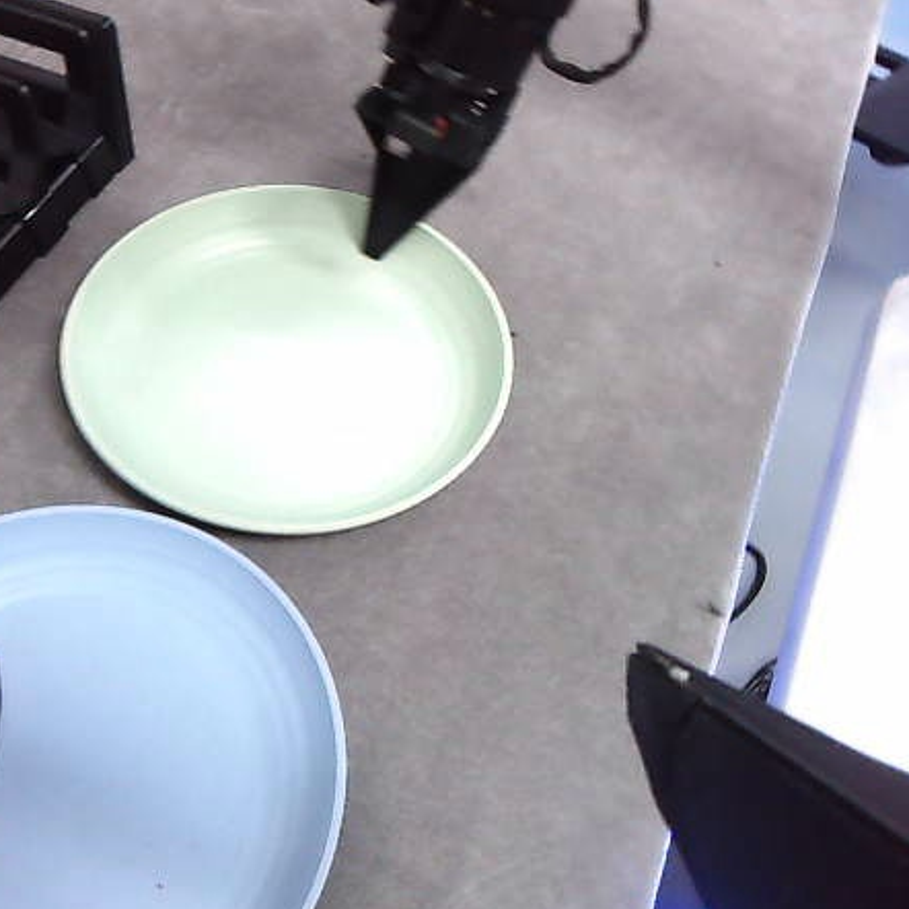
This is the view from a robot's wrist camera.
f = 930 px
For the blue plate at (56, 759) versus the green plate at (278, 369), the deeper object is the green plate.
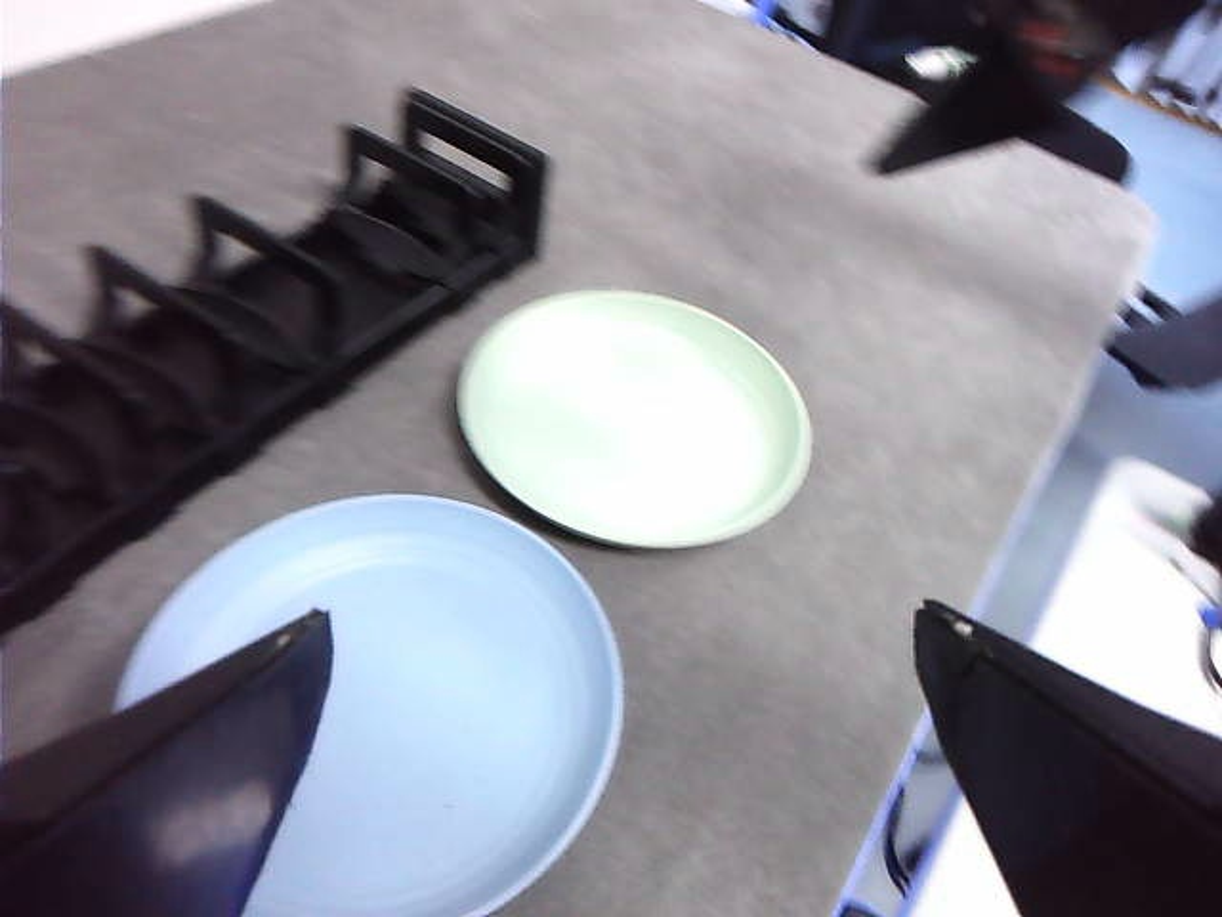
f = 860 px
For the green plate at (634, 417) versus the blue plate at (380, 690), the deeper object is the green plate.
